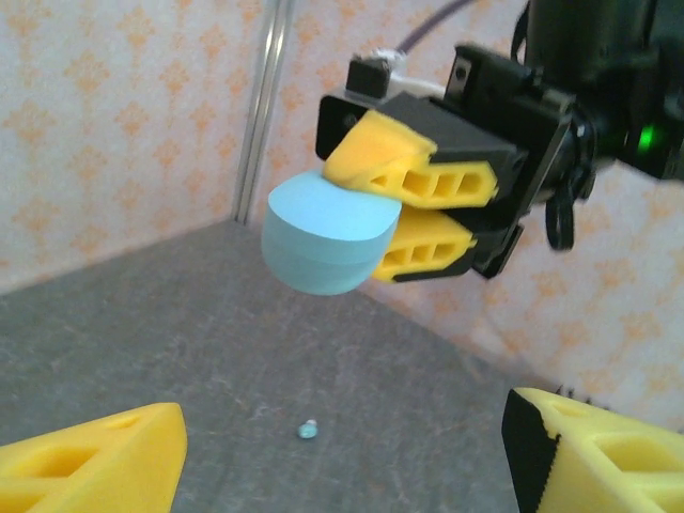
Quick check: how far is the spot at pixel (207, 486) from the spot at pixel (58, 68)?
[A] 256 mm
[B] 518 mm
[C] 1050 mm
[B]
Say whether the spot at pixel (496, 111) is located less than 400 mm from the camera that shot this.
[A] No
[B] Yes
[B]
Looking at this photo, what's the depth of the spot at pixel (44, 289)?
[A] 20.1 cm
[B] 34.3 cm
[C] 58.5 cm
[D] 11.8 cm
[C]
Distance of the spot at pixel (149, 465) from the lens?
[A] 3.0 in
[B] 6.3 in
[A]
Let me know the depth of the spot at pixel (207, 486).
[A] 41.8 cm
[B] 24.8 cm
[A]
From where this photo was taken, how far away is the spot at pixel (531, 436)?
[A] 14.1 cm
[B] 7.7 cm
[B]
